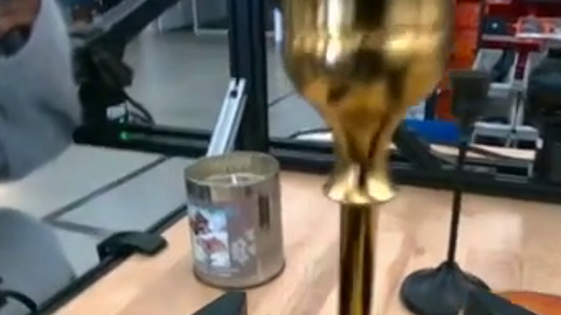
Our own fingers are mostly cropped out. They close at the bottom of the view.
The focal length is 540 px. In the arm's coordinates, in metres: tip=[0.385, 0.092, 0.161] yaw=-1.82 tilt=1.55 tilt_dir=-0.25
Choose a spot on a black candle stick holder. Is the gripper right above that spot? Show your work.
Black candle stick holder: pixel (438, 286)
Spot straight below the gripper: below the image
Gap right in the image ≈ 0.087 m
Gap up in the image ≈ 0.252 m
Image right, in the arm's axes = (cos(yaw), sin(yaw)) = (cos(-1.82), sin(-1.82)) = (-0.247, -0.969)
Image up, in the arm's axes = (-sin(yaw), cos(yaw)) = (0.969, -0.247)
Move = gap right × image right + gap up × image up = 0.087 × (-0.247, -0.969) + 0.252 × (0.969, -0.247) = (0.223, -0.147) m
New position = tip + move = (0.385, 0.092) + (0.223, -0.147) = (0.608, -0.055) m
Distance to move = √(0.223² + (-0.147)²) = 0.267 m
Lined up (within 0.02 m)? 0.267 ≥ 0.02, so no
